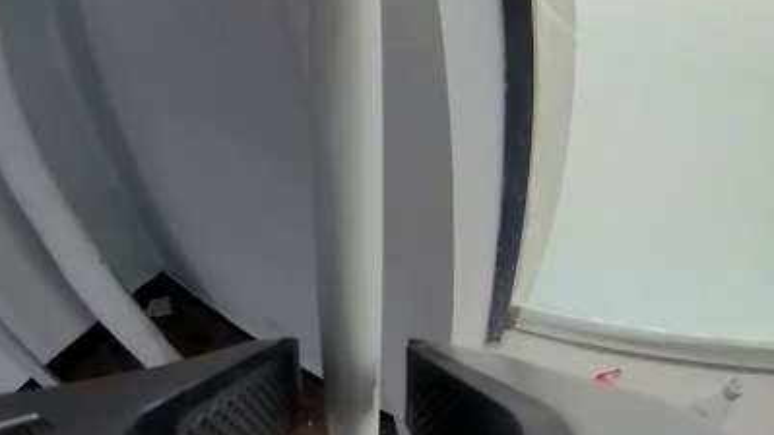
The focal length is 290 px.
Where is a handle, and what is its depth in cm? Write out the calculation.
Location: (352, 197)
Edge pixels: (313, 168), (383, 166)
Size in the image = sqrt((383 - 313)^2 + (168 - 166)^2) = 70 px
Real size ≈ 1.8 cm
Depth = focal length * real size / size in the image = 290 * 1.8 / 70 = 7.5 cm
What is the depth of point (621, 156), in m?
0.358
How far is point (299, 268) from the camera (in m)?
0.345
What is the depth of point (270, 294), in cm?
46.6
